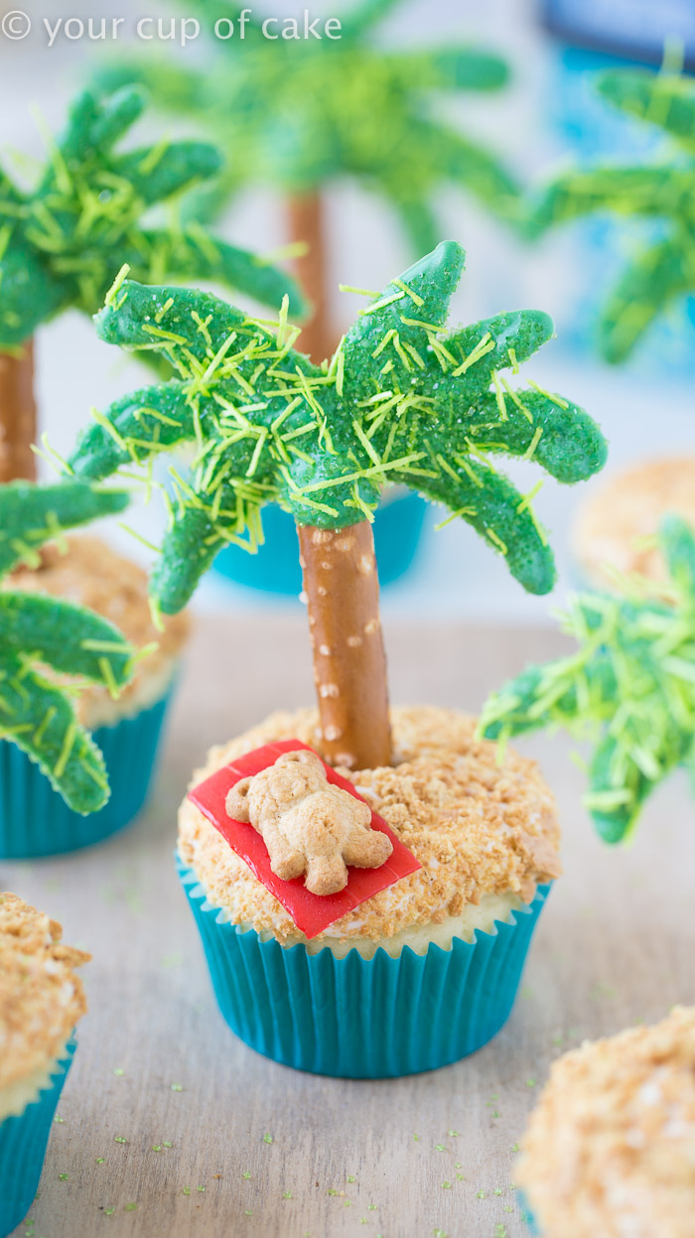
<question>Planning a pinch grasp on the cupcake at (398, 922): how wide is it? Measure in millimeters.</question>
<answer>Somewhere near 66 millimeters.</answer>
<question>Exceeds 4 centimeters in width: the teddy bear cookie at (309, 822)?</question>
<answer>no</answer>
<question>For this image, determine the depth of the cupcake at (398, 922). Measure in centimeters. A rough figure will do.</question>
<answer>33 centimeters or so.</answer>
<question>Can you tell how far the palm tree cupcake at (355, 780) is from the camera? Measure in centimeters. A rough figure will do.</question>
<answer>It's about 35 centimeters away.</answer>
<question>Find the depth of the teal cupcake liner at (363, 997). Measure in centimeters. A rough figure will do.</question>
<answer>About 34 centimeters from the camera.</answer>
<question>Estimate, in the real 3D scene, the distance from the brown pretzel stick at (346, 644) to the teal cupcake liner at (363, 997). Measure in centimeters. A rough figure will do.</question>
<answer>Estimated: 6 centimeters.</answer>
